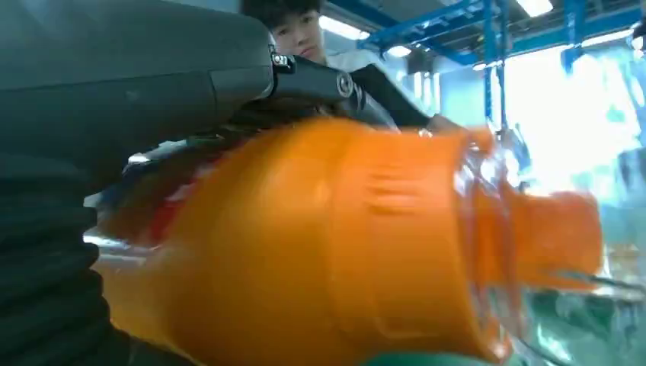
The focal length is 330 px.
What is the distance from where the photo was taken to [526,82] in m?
4.06

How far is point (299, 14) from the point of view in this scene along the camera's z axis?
76.7cm

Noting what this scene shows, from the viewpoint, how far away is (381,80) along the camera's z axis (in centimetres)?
89.1
